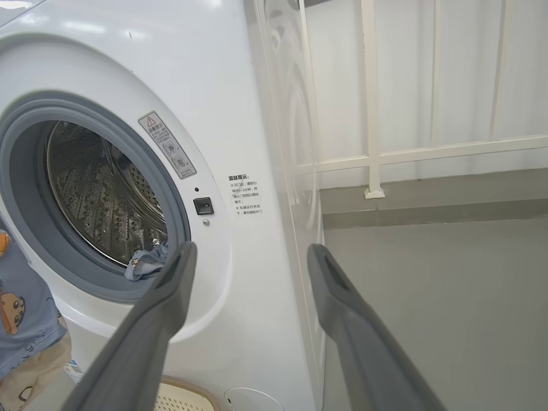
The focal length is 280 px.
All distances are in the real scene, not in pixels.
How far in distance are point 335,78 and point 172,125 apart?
787 millimetres

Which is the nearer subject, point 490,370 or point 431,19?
point 490,370

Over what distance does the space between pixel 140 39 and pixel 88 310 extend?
47.4cm

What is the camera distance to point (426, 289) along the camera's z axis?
744 millimetres

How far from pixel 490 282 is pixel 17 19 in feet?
3.267

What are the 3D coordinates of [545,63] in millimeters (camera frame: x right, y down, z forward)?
(781, -409, 838)

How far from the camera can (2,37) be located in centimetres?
26.0

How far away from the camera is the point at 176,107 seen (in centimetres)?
26.2

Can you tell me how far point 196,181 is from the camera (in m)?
0.315

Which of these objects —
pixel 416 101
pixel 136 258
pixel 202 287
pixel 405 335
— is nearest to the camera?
pixel 202 287

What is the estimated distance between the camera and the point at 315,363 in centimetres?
42.2

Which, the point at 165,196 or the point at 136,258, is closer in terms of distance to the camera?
the point at 165,196

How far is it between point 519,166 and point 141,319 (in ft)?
4.343

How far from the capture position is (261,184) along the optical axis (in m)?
0.281

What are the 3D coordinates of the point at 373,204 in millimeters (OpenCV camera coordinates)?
(350, -2, 1035)

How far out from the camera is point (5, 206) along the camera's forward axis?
40.0 cm

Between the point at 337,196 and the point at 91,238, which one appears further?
the point at 337,196

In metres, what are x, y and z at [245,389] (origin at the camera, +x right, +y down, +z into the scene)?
(-0.046, 0.297, 0.443)

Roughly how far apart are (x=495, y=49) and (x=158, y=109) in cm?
101.0

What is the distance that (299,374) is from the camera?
1.295 feet

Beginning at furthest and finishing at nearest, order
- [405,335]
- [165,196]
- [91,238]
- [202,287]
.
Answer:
[405,335]
[91,238]
[202,287]
[165,196]

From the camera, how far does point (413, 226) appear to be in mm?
991

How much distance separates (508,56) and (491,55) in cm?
4.8
